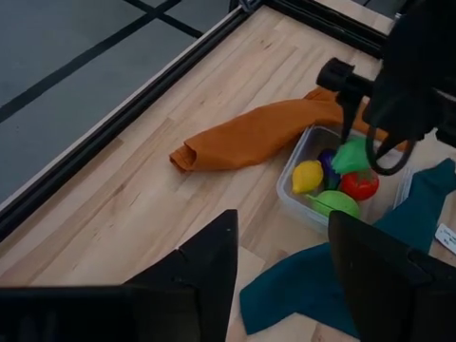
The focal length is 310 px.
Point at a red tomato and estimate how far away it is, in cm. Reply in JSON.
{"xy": [359, 185], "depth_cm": 45.3}
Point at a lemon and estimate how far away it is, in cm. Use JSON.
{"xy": [308, 174], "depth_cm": 45.4}
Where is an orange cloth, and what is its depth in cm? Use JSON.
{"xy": [240, 142], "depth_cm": 50.1}
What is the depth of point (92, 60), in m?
1.777
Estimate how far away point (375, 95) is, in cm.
32.8
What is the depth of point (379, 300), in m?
0.072
